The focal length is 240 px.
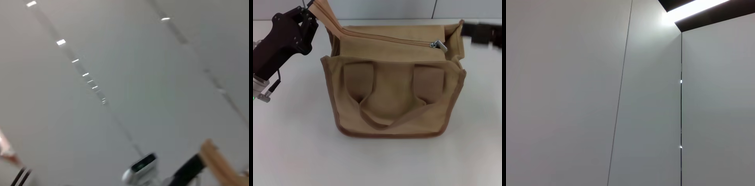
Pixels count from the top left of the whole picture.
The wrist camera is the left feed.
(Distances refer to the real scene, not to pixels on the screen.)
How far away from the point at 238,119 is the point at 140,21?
0.543m

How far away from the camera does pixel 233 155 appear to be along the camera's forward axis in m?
0.916

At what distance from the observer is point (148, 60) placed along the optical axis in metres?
0.949

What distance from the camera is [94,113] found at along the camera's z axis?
3.002ft

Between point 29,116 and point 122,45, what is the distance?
44.2cm

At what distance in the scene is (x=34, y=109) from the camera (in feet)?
2.971

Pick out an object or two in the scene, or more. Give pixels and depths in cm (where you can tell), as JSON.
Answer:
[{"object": "tan strip", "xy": [215, 159]}, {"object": "ceiling", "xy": [116, 78], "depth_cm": 93.4}]

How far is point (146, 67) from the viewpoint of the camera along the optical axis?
94.5 cm

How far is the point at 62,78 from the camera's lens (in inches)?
36.36

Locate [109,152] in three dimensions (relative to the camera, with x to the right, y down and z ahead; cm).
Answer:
(-5.6, 22.4, 90.2)

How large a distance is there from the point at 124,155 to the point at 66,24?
0.553 meters

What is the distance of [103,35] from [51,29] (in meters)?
0.203

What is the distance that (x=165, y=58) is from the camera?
952 millimetres

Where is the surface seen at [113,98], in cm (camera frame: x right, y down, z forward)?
(-4.4, 2.2, 92.4)

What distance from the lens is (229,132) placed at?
92.9 centimetres
